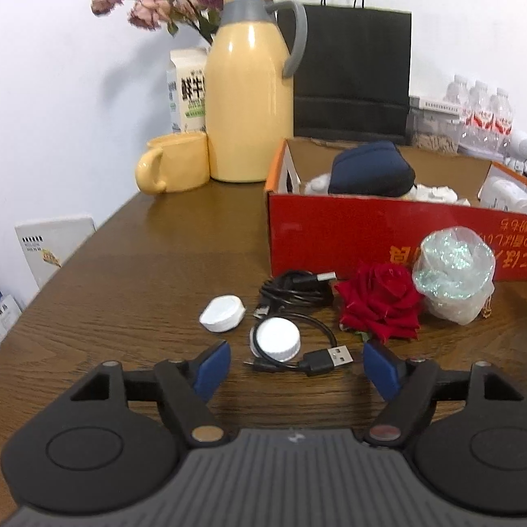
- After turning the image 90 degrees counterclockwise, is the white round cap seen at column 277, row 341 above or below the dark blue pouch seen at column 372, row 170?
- Below.
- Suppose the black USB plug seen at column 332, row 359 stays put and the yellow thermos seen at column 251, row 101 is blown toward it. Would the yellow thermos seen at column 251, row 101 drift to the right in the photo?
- Yes.
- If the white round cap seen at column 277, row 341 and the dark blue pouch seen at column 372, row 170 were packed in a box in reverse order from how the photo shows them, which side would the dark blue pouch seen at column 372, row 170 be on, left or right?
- Left.
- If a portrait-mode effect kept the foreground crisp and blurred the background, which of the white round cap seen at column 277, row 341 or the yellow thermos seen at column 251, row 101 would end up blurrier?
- The yellow thermos.
